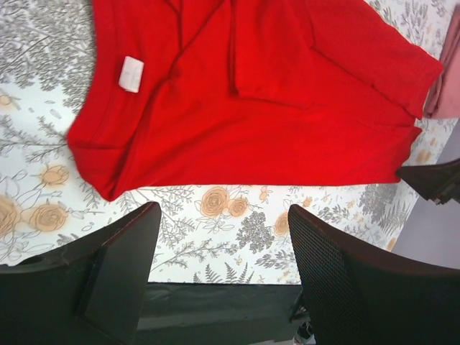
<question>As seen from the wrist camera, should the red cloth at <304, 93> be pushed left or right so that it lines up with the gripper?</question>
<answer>Left</answer>
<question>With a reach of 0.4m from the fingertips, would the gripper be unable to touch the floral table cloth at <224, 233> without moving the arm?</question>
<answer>No</answer>
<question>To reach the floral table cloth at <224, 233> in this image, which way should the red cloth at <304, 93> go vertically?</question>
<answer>Down</answer>
